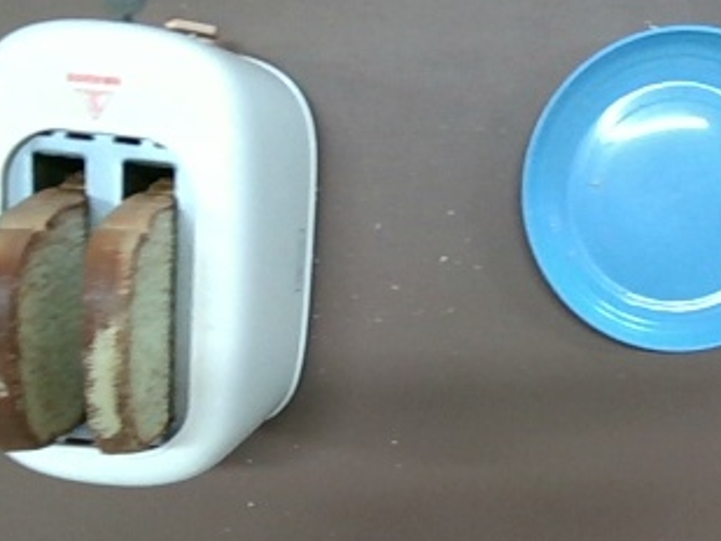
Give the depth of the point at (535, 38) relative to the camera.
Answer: 56.9 cm
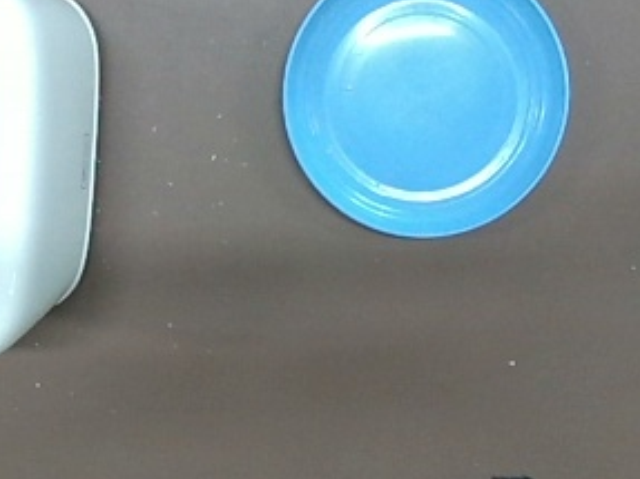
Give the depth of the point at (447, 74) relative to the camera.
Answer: 60.8 cm
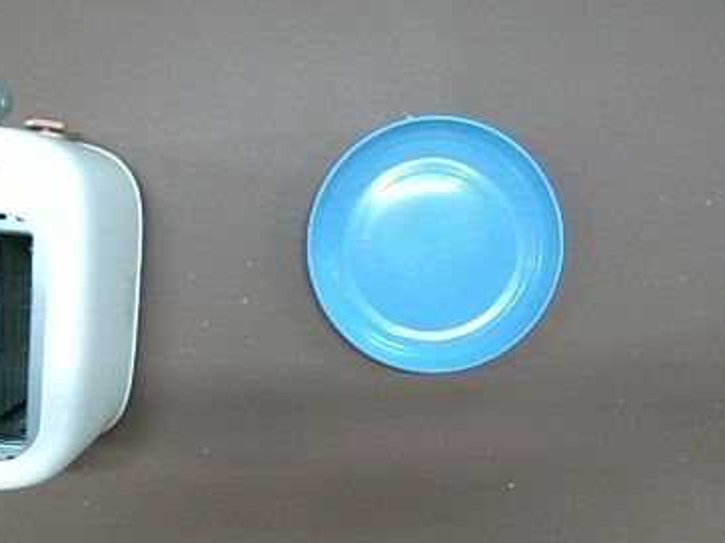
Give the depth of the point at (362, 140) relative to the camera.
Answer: 59.1 cm
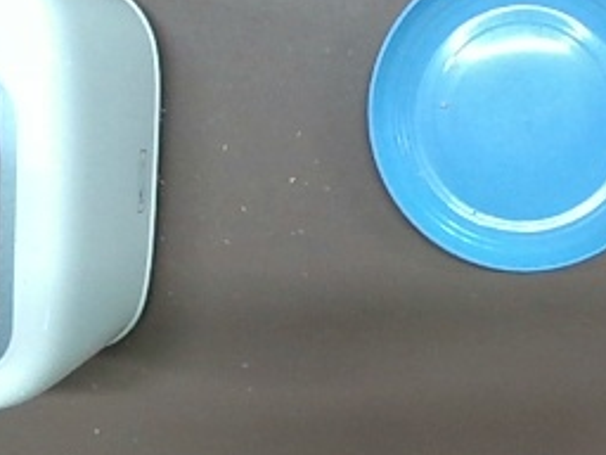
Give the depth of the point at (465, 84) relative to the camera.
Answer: 57.8 cm
